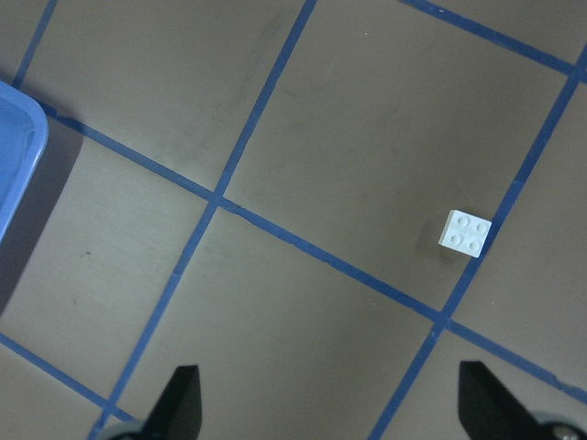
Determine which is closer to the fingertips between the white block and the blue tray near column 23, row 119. The white block.
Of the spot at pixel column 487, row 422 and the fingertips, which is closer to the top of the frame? The fingertips.
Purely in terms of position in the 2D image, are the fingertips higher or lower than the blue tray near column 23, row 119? Lower.
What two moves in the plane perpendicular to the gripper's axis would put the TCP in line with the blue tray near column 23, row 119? Left: 292 mm / up: 129 mm.
